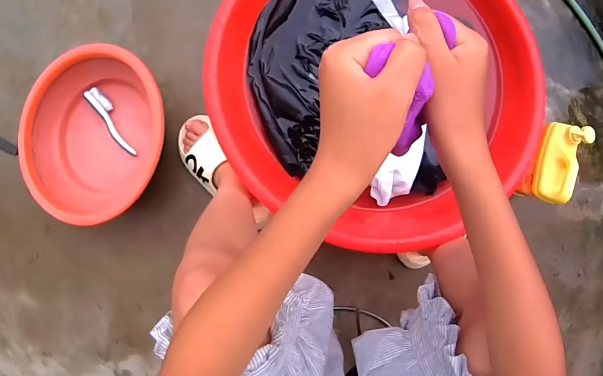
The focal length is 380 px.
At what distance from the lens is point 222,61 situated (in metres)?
0.59

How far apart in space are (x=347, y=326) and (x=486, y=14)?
0.72 m

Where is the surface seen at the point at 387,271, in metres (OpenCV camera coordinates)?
(0.188, 0.179, 0.786)

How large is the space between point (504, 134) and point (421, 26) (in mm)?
509

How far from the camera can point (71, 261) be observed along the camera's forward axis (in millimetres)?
829

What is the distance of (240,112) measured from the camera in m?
0.65

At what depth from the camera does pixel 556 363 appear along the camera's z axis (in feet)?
0.73

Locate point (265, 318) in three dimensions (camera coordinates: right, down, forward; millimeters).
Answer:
(-26, 96, 263)

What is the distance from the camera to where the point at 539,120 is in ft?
1.86

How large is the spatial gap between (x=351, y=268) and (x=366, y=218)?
12.0 centimetres

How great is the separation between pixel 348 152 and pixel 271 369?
243 millimetres

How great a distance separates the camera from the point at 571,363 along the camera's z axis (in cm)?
76.7

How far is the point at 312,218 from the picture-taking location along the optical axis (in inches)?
9.14

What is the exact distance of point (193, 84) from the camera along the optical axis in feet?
2.51

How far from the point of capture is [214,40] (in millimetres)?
584

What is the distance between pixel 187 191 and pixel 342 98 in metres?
0.66

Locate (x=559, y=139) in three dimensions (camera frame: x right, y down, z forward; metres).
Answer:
(0.473, -0.104, 0.566)

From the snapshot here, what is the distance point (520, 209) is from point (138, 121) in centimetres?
88.2
